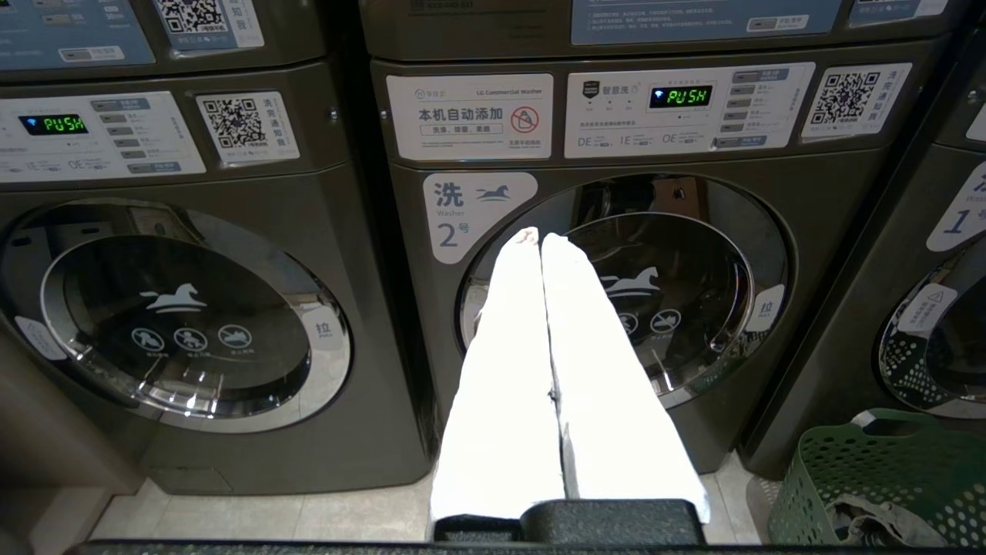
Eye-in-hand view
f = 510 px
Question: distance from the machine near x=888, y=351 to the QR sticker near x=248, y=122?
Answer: Roughly 107.9 centimeters.

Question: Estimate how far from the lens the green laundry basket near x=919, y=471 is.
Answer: 102.7 centimeters or so.

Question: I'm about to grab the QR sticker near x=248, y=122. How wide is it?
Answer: Approximately 9.8 centimeters.

